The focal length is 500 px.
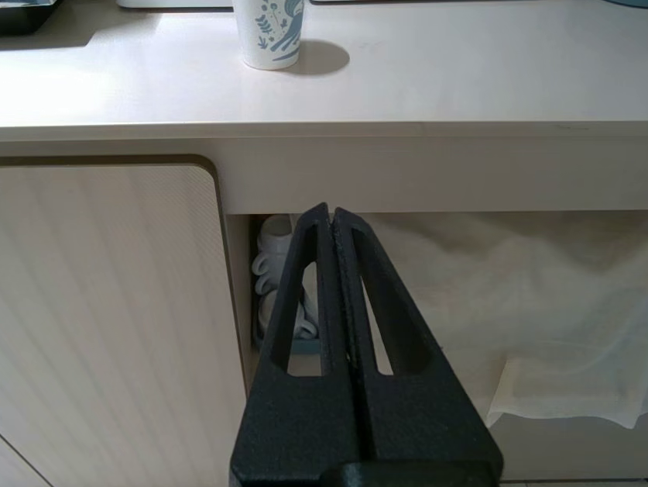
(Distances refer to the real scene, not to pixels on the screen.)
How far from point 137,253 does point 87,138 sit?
0.428 feet

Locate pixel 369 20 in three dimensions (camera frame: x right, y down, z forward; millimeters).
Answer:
(48, -238, 543)

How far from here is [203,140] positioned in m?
0.411

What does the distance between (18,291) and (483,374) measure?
0.656 m

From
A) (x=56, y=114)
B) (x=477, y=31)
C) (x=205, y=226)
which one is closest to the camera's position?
(x=56, y=114)

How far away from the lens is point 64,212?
0.444 meters

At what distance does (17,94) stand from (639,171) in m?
0.551

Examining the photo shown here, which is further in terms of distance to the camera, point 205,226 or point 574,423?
point 574,423

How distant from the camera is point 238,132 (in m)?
0.404

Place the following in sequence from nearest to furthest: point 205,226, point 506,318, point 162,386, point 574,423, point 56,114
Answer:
point 56,114
point 205,226
point 162,386
point 506,318
point 574,423

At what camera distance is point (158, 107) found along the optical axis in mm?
409

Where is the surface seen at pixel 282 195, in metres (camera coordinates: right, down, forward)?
(-0.038, -0.044, 0.461)

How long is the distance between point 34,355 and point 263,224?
1.180 ft

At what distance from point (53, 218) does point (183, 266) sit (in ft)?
0.425

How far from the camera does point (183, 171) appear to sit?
419 mm

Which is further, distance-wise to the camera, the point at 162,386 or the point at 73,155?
the point at 162,386

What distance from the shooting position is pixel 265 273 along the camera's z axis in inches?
30.98

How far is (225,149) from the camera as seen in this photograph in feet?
1.370

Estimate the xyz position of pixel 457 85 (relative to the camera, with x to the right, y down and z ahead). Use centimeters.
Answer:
(11.6, -13.8, 45.0)

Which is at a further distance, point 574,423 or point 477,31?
point 574,423

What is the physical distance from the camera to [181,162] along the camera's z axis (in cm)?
41.4

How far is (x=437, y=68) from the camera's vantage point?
47.1 cm

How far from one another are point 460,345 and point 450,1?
0.479m
